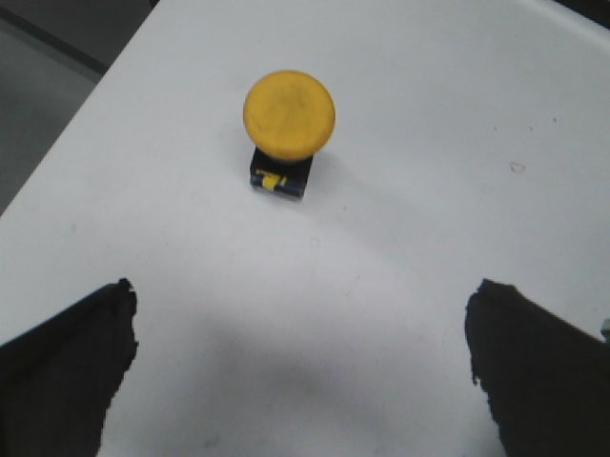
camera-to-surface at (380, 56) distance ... 0.287 meters.
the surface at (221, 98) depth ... 0.271 meters.
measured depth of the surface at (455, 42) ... 0.293 meters.
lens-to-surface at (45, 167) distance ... 0.252 meters.
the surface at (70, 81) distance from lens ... 1.037 meters.
